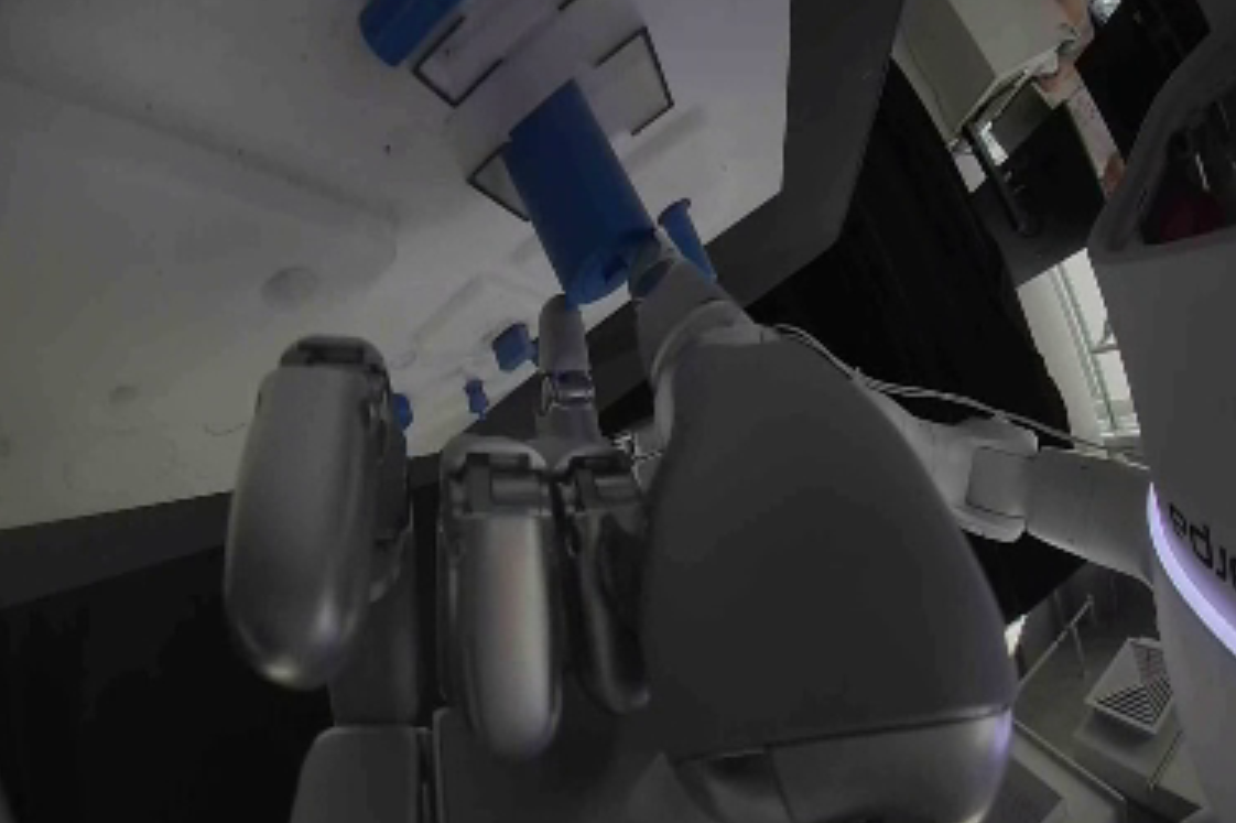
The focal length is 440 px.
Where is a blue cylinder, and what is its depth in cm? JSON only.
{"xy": [586, 213], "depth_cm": 11.7}
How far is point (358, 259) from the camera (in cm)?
12.6
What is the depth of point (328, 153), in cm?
9.9
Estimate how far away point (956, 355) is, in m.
1.17
